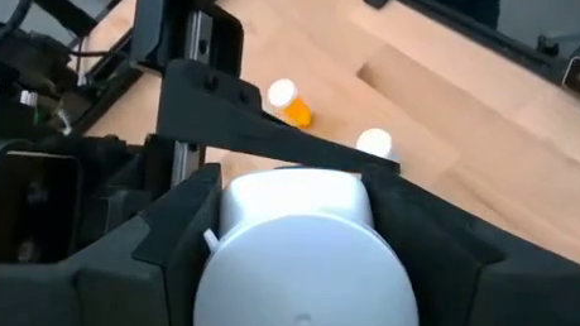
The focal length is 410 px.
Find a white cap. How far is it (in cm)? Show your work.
Location: (282, 92)
Endpoints: (271, 104), (292, 82)
Size in pixels = √((292 - 271)² + (104 - 82)²) = 30 px
True size ≈ 2.8 cm
Depth = focal length · true size / size in pixels = 410 · 2.8 / 30 = 38.3 cm
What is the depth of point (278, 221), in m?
0.071
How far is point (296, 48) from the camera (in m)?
0.473
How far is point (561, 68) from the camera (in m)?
0.330
